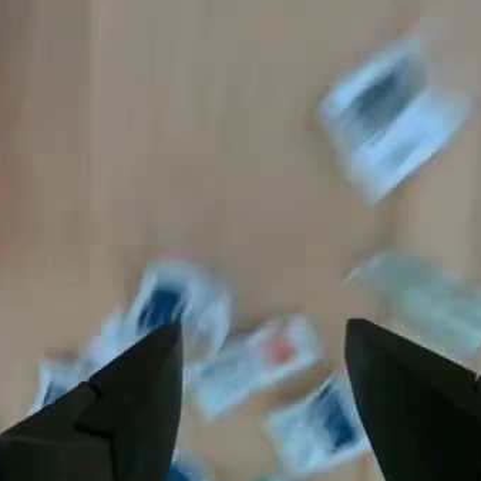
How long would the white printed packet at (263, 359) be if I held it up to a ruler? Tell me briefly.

Estimated 0.067 m.

